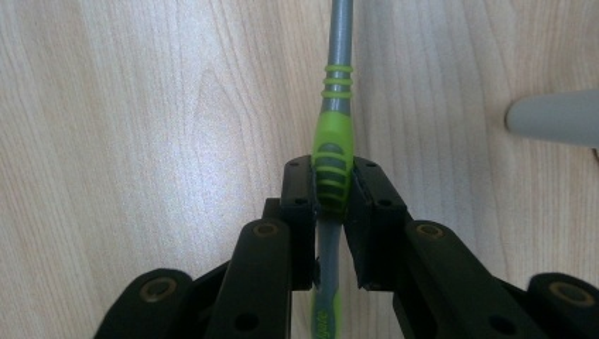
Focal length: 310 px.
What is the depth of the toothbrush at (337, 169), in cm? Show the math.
True size ≈ 1.1 cm
Opposite edges: (314, 169), (351, 169)
Size in pixels = 351 - 314 = 37 px
Distance from the camera = focal length * true size / size in pixels = 310 * 1.1 / 37 = 9.2 cm
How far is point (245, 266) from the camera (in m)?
0.061
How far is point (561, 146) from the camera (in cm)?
13.7
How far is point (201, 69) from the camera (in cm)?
12.9
